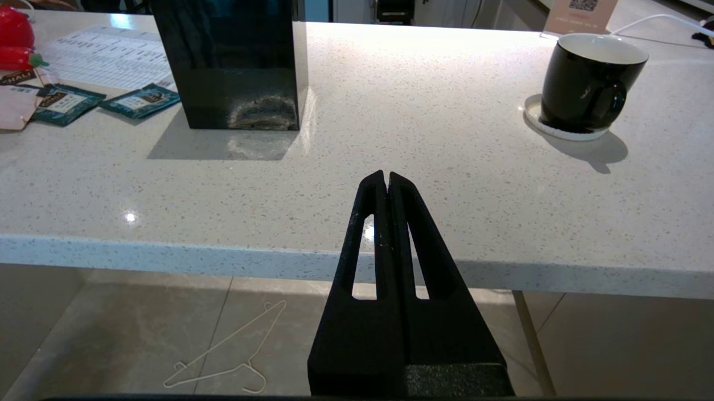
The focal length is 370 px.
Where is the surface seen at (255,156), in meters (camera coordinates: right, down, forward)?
(-0.109, -0.047, 0.397)

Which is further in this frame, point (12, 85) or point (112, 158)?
point (12, 85)

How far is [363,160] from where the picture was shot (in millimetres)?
402

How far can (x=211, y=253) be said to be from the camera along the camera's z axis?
30.0 centimetres

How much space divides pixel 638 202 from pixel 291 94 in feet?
1.188

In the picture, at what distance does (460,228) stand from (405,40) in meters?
0.478

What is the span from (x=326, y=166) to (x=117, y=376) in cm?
107.2

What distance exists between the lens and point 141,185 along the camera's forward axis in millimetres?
353

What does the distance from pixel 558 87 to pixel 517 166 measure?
0.106 metres

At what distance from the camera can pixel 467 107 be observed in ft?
1.631

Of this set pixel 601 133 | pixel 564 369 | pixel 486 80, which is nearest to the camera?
pixel 601 133

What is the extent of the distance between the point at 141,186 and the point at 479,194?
0.328m

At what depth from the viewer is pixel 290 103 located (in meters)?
0.389

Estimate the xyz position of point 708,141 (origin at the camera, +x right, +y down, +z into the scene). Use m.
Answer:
(0.422, -0.070, 0.445)

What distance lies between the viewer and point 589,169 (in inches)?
15.73

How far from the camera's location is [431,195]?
14.26 inches

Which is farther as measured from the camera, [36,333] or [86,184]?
[36,333]

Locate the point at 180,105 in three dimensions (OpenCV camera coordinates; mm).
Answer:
(-218, -117, 453)

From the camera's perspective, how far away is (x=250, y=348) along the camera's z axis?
110.1cm

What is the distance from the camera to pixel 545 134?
1.477 ft

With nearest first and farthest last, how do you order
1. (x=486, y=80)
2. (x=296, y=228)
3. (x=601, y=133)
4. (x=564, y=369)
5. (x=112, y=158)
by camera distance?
(x=296, y=228)
(x=112, y=158)
(x=601, y=133)
(x=486, y=80)
(x=564, y=369)

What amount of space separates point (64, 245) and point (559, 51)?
0.510 m

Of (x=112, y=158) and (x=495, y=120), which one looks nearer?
(x=112, y=158)
